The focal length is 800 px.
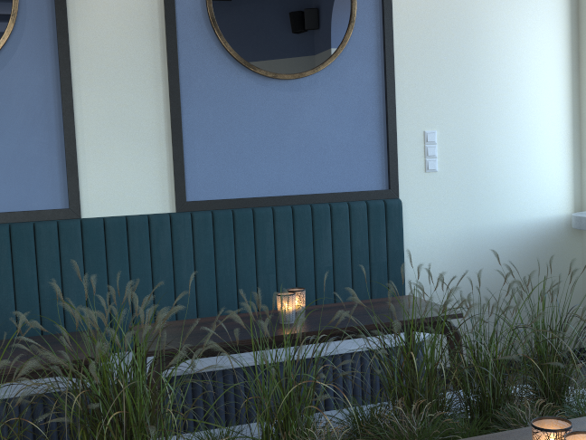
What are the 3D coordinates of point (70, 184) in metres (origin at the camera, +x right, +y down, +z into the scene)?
(-1.12, -0.18, 4.11)

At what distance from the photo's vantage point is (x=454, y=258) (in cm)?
483

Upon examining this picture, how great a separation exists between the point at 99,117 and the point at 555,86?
2.78 meters

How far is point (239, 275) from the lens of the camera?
14.3 ft

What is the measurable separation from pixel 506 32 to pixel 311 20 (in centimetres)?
127

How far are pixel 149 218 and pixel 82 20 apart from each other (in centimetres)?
105

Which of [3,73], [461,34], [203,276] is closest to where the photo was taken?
[3,73]

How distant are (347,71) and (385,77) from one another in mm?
231

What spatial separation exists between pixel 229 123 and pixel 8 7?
1.22m

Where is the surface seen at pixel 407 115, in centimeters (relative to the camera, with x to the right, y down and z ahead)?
(67, -61, 468)

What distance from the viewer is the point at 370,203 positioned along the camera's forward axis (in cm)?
456

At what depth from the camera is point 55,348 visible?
9.80 feet

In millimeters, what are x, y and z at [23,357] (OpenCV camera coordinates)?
(-945, 482, 2869)

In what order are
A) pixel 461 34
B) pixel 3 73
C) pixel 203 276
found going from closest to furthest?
pixel 3 73, pixel 203 276, pixel 461 34

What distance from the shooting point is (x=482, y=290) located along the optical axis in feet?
16.1

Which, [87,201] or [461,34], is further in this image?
[461,34]

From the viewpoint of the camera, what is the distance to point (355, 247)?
454cm

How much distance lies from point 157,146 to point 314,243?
3.29 feet

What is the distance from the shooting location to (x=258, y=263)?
4.38m

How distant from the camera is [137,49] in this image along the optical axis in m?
4.19

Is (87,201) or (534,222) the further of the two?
(534,222)

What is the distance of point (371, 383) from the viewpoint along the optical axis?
410 centimetres

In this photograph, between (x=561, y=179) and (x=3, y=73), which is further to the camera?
(x=561, y=179)
